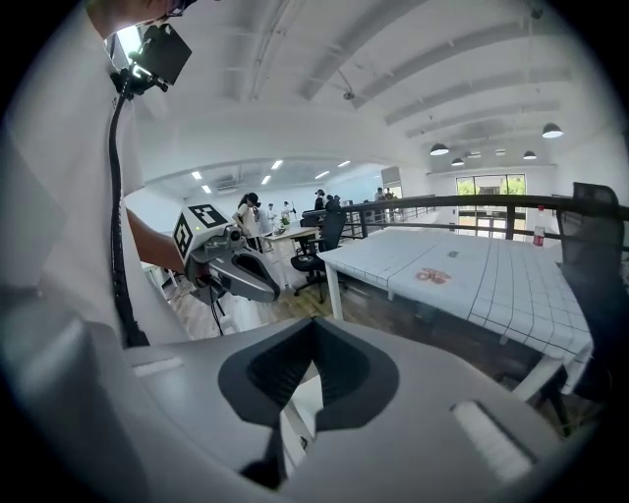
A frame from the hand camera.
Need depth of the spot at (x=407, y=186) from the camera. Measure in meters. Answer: 4.27 m
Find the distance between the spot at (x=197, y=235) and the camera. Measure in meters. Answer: 0.17 m
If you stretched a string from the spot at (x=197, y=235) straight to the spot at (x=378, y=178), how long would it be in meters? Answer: 5.51 m
